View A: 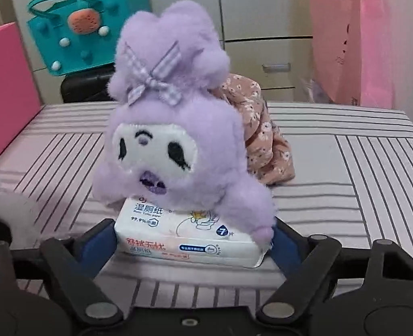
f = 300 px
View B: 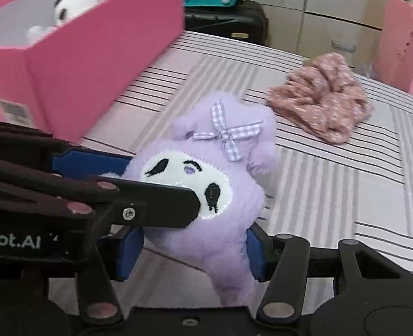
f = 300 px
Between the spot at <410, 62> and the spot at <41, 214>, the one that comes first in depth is the spot at <41, 214>.
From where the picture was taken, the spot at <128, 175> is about one hundred fifty-seven millimetres away.
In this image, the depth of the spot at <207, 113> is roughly one hundred fifty-six millimetres.
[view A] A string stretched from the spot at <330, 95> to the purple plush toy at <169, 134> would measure six hundred ninety-three millimetres.
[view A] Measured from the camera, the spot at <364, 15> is four hundred fifty-four millimetres away.
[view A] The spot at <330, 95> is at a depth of seven hundred ten millimetres.
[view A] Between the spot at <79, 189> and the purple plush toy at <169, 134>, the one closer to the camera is the purple plush toy at <169, 134>.
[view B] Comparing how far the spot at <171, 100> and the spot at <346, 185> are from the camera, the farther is the spot at <171, 100>.
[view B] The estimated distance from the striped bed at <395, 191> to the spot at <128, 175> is two hundred thirty-three millimetres.
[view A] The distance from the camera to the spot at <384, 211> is one hundred sixty-seven millimetres.
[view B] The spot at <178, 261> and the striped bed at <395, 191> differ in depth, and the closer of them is the spot at <178, 261>.
